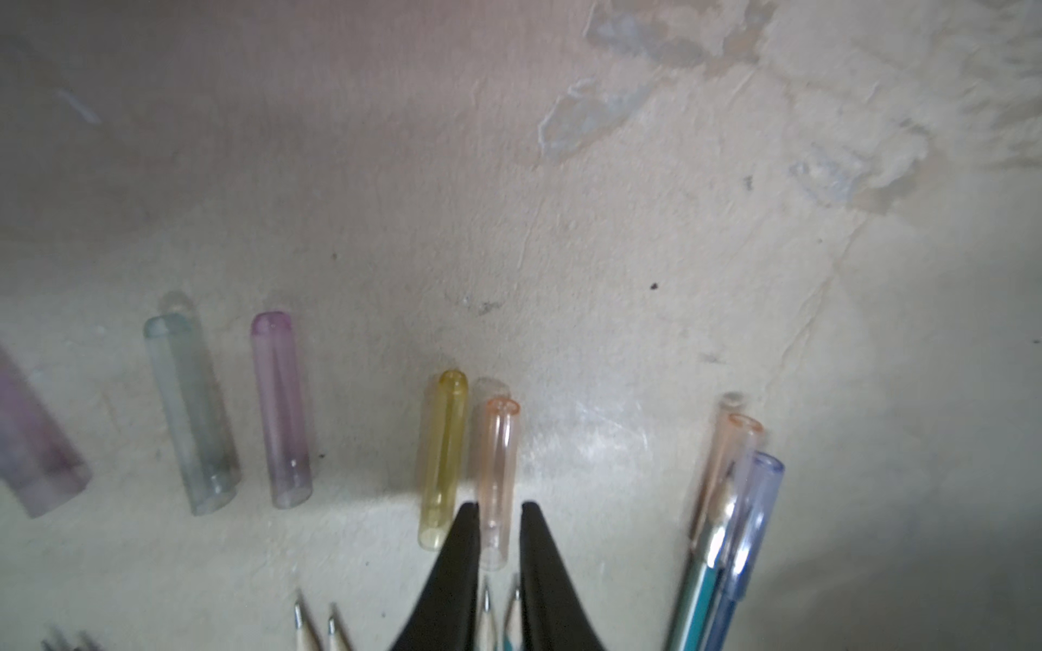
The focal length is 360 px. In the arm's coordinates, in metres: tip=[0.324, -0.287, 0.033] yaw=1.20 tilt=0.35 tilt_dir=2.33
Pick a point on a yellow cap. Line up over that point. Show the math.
Yellow cap: at (442, 457)
Where the gripper would land: (504, 521)
Error right in the image ≈ -0.017 m
Error up in the image ≈ 0.010 m
Image right, in the arm's axes = (cos(yaw), sin(yaw)) = (cos(1.20), sin(1.20)) = (0.362, 0.932)
Image up, in the arm's axes = (-sin(yaw), cos(yaw)) = (-0.932, 0.362)
Move = error right · image right + error up · image up = -0.017 · (0.362, 0.932) + 0.010 · (-0.932, 0.362) = (-0.015, -0.012) m
Goal = tip + move = (0.324, -0.287) + (-0.015, -0.012) = (0.309, -0.299) m
Distance to move = √((-0.015)² + (-0.012)²) = 0.019 m
Lined up already (within 0.02 m)? 0.019 < 0.02, so yes
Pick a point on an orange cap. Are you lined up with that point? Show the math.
Orange cap: at (497, 479)
Where the gripper would land: (504, 521)
Error right in the image ≈ 0.000 m
Error up in the image ≈ 0.002 m
Image right, in the arm's axes = (cos(yaw), sin(yaw)) = (cos(1.20), sin(1.20)) = (0.362, 0.932)
Image up, in the arm's axes = (-sin(yaw), cos(yaw)) = (-0.932, 0.362)
Move = error right · image right + error up · image up = 0.000 · (0.362, 0.932) + 0.002 · (-0.932, 0.362) = (-0.002, 0.001) m
Goal = tip + move = (0.324, -0.287) + (-0.002, 0.001) = (0.322, -0.286) m
Distance to move = √((-0.002)² + 0.001²) = 0.002 m
Lined up (within 0.02 m)? 0.002 < 0.02, so yes
